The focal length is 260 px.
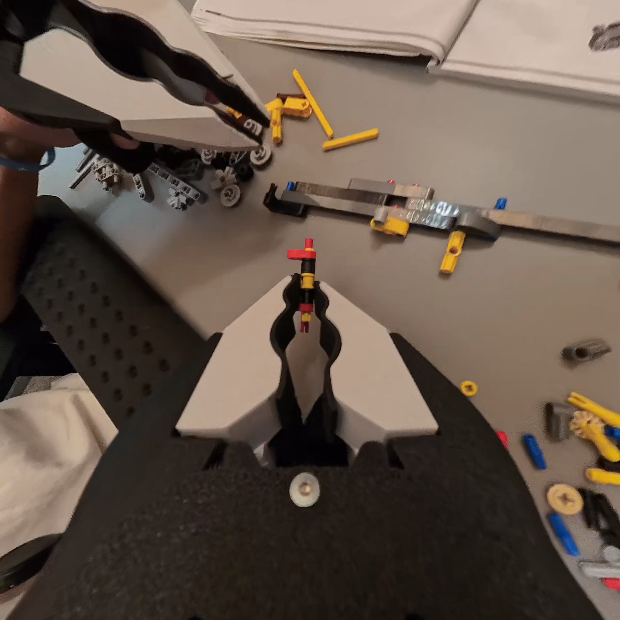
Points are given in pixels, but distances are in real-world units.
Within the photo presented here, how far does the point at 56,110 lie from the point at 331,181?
14.9 centimetres

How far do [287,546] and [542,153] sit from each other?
0.214 m

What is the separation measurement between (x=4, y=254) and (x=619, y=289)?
1.490 ft

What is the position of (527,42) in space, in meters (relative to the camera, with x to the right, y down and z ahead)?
(0.129, -0.158, 0.154)

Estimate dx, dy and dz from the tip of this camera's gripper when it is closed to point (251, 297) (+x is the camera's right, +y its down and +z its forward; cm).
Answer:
(-4.4, 0.6, 4.7)

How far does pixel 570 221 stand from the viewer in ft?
0.438

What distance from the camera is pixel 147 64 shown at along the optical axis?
0.140 meters

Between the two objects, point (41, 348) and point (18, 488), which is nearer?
point (18, 488)

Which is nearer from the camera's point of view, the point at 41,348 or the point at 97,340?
the point at 97,340

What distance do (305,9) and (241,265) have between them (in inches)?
8.31

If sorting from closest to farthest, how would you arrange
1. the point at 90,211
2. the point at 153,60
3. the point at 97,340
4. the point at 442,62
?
the point at 153,60, the point at 442,62, the point at 97,340, the point at 90,211

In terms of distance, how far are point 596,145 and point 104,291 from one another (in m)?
0.348

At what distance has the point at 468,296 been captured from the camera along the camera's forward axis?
15.2cm

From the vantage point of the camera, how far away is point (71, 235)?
0.250 meters

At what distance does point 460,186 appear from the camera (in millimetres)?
160

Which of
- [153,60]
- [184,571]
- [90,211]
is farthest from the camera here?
[90,211]

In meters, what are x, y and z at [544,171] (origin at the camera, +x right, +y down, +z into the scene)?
(0.132, -0.078, 0.146)

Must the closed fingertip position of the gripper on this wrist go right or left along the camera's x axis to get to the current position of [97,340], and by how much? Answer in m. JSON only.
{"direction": "left", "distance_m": 0.178}

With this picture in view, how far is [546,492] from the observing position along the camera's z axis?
0.129 metres

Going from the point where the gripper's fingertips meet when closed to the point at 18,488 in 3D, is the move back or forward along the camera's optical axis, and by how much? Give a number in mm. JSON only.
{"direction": "forward", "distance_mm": 21}

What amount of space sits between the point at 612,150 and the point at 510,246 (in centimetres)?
6.7

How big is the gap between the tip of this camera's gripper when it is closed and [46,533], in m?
0.237

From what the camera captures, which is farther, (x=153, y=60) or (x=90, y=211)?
(x=90, y=211)

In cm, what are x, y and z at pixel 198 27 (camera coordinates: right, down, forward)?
(-5.4, -13.6, 12.5)

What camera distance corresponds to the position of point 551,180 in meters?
0.145

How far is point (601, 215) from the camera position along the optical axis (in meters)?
0.136

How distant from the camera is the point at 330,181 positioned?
190mm
